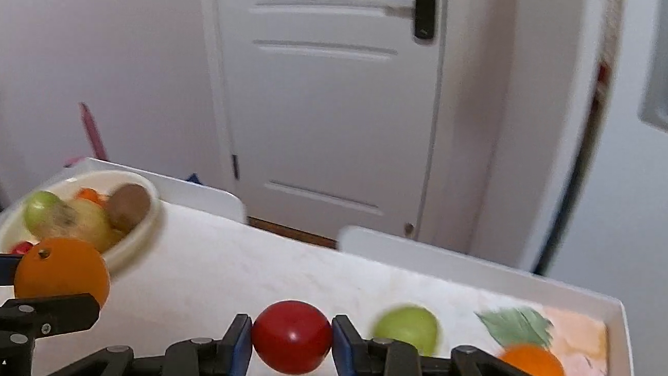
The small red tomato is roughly 2.8 cm across.
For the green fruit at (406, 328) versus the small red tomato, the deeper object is the green fruit.
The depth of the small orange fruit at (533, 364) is 20.2 cm.
